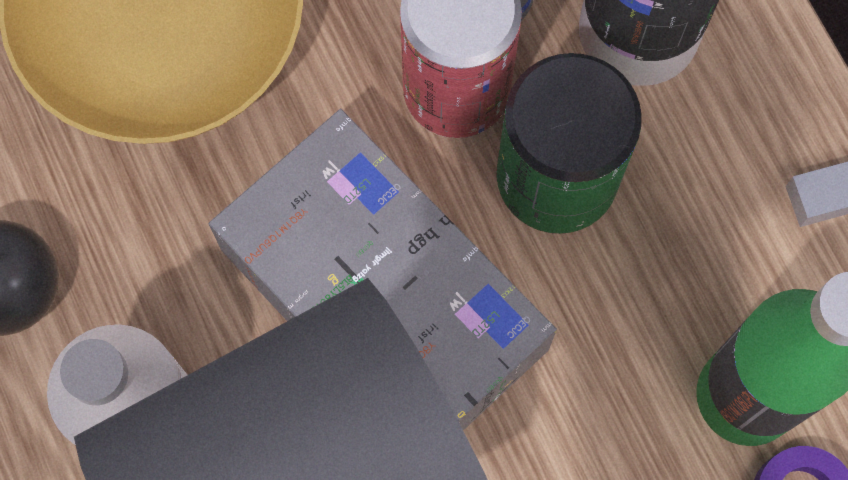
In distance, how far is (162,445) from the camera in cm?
43.6

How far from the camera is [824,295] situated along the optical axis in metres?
0.678

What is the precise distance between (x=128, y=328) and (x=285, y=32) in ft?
0.750

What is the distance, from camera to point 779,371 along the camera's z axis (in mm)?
745

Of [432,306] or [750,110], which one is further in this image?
[750,110]

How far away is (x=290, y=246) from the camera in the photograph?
2.824 ft

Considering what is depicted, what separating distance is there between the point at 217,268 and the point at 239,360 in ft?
1.541

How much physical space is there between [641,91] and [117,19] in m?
0.328

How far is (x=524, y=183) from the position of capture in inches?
33.78

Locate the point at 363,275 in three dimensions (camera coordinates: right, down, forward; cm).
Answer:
(-3.4, 2.0, 85.6)

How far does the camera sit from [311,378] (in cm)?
44.0

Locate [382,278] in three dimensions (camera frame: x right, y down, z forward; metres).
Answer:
(-0.023, 0.021, 0.856)

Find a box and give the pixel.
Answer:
[393, 241]

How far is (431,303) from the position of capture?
0.852 m

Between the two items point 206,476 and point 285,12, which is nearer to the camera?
point 206,476

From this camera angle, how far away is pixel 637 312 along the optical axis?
2.995 feet

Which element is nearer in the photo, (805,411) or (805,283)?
(805,411)

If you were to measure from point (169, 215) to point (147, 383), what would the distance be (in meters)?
0.190

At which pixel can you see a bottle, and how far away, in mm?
[778, 365], 743 mm
